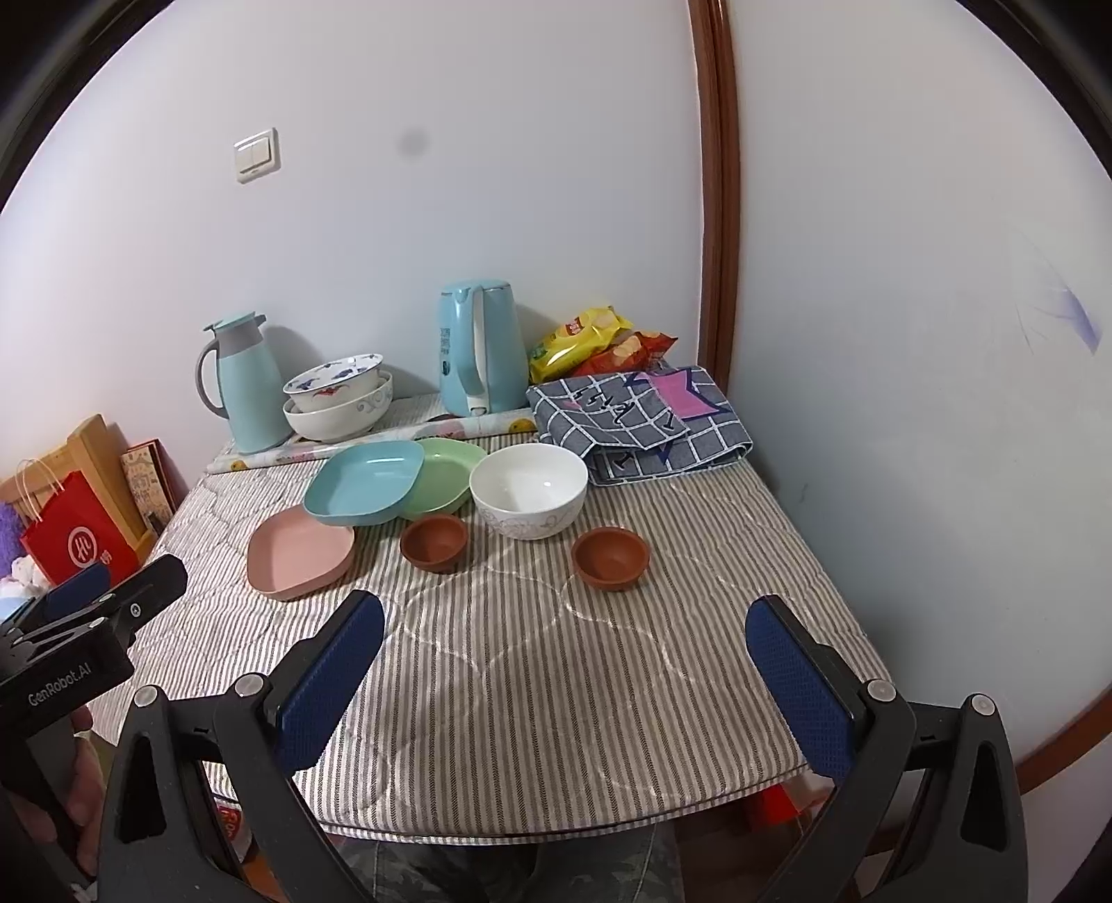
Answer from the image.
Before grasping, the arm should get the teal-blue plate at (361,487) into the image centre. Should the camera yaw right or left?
left
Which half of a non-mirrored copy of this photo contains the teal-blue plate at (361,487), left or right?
left
